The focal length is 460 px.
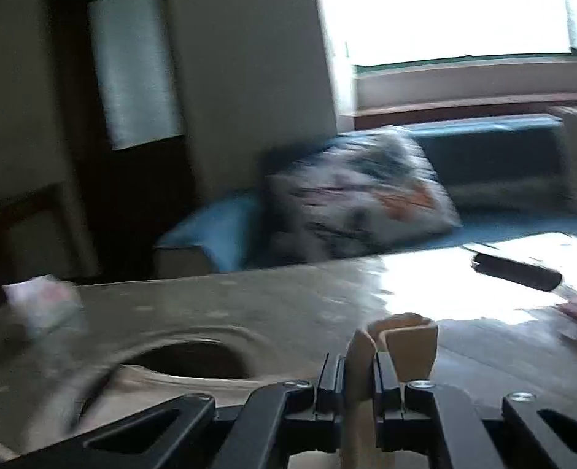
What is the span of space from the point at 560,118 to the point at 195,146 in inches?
71.64

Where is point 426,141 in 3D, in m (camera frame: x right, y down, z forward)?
(0.608, -0.422, 1.955)

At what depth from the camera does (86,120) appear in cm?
270.4

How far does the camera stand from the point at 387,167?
1831mm

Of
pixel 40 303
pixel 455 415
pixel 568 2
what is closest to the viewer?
pixel 455 415

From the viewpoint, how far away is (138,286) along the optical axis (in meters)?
0.873

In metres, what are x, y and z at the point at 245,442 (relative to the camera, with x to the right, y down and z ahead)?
(-0.009, 0.037, 0.076)

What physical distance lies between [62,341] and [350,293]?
0.486 metres

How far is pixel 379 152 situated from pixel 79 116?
1.956 metres

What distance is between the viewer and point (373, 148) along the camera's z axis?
1.889m

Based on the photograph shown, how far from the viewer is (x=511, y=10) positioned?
95.03 inches

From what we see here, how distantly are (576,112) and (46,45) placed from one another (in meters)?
2.962

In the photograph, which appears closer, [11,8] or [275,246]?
[275,246]

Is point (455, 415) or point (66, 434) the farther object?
point (66, 434)

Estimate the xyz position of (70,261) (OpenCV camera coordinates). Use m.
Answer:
(-1.461, 0.165, 2.805)

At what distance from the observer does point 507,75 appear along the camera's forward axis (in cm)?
242.5

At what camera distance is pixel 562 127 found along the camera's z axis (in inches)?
68.06

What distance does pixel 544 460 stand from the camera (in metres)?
0.060

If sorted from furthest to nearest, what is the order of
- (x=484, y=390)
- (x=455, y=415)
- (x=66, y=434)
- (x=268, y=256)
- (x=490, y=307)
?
(x=268, y=256) → (x=490, y=307) → (x=66, y=434) → (x=484, y=390) → (x=455, y=415)

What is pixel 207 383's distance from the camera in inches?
19.86

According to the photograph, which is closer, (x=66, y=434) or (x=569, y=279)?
(x=66, y=434)

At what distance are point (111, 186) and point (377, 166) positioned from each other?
5.978 feet

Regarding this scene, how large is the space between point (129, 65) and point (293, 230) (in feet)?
5.838
